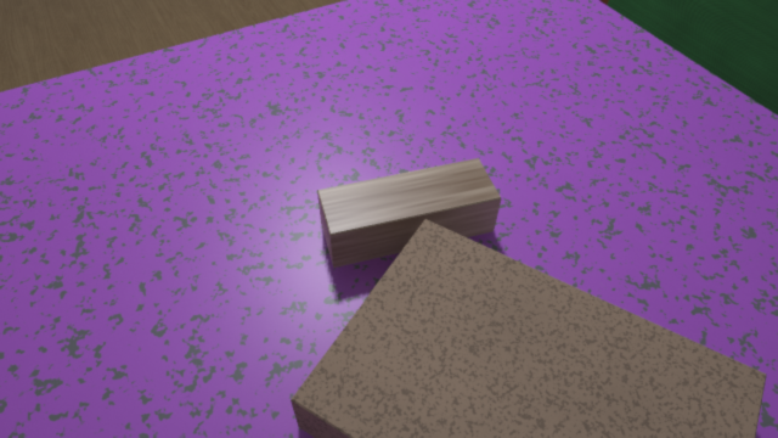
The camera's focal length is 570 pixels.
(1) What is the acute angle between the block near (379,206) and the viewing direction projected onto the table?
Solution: 73°.
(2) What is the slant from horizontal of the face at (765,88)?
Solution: 90°.
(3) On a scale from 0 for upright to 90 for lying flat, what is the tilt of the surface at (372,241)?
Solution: 0°.
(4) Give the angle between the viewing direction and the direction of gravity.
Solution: 41°.
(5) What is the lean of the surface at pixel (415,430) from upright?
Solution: 90°.
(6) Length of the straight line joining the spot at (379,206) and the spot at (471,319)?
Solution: 9 centimetres.
